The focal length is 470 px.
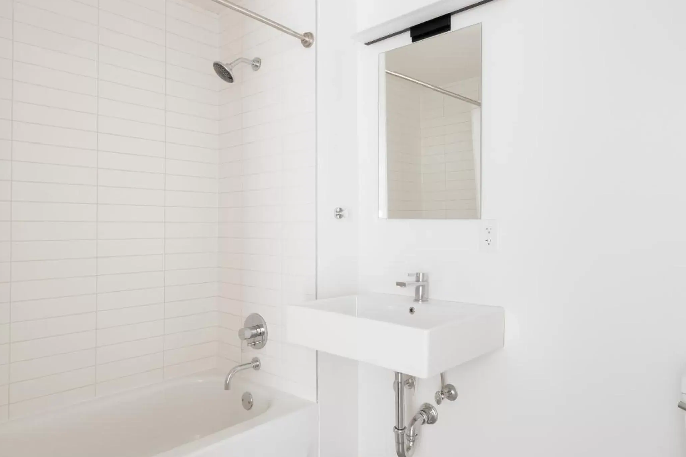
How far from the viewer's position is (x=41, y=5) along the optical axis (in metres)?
2.06

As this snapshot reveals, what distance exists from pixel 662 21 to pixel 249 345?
6.96 ft

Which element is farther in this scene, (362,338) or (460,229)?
(460,229)

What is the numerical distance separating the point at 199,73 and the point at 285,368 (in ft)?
5.42

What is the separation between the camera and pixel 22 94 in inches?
79.2

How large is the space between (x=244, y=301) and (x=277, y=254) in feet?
1.22

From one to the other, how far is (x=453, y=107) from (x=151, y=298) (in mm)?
1744

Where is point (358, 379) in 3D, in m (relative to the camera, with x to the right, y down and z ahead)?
(0.08, 0.74, 2.33)

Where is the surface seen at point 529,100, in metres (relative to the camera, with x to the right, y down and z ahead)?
(0.70, -0.48, 1.76)

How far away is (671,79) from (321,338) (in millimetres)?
1460

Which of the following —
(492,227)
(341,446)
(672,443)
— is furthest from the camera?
(341,446)

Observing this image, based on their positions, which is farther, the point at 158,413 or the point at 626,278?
the point at 158,413

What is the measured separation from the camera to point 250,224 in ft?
8.10

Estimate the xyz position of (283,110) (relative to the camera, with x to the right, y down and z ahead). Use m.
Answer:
(-0.29, -0.57, 2.27)

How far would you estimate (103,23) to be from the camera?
225 cm

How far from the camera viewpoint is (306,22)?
218 centimetres

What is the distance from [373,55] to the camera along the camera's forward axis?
2.29 meters

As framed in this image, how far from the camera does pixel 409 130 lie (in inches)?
85.3

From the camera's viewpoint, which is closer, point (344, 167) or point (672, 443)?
point (672, 443)

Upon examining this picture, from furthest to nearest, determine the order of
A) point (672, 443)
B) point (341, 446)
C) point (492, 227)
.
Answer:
point (341, 446) > point (492, 227) > point (672, 443)

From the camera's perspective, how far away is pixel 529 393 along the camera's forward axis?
1.76m

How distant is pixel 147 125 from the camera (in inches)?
94.9

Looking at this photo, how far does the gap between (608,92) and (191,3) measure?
6.90 ft
